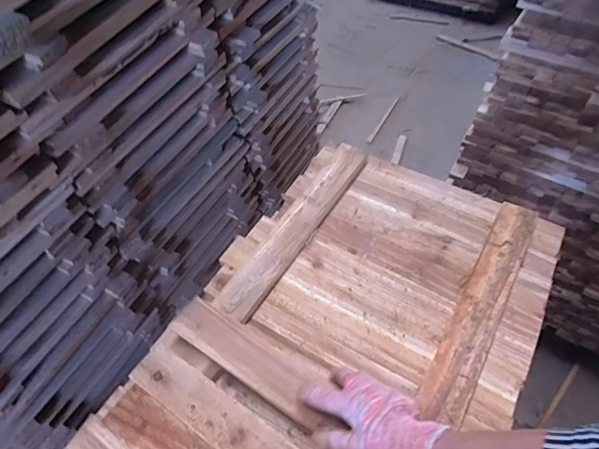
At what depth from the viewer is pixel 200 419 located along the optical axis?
0.548 meters

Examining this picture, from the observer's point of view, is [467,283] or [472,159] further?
[472,159]

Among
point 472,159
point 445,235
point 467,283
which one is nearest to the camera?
point 467,283

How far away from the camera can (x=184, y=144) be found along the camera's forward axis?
111.0 centimetres

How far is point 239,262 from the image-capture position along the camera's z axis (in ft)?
2.418

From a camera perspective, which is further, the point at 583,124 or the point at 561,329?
the point at 561,329

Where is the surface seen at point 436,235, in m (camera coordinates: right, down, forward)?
(0.250, 0.020, 0.755)

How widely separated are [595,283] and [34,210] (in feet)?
4.992

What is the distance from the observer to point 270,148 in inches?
60.90

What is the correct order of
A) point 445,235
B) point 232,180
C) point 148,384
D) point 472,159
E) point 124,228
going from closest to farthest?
point 148,384 < point 445,235 < point 124,228 < point 472,159 < point 232,180

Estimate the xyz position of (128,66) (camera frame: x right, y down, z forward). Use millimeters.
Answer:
(-342, -315, 825)

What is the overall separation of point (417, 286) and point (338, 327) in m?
0.153

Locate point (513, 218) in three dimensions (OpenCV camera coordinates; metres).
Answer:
(0.385, -0.011, 0.746)

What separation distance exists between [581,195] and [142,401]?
118.5 cm

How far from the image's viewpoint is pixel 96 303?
102.6 centimetres

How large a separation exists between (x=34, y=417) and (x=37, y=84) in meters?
0.780

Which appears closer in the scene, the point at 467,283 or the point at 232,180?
the point at 467,283

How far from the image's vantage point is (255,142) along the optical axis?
1434 mm

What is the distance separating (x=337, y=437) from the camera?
1.609ft

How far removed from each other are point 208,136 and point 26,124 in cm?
54.0

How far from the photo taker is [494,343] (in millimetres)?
639

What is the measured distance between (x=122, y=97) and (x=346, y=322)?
625 mm

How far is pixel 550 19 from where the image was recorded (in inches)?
38.51
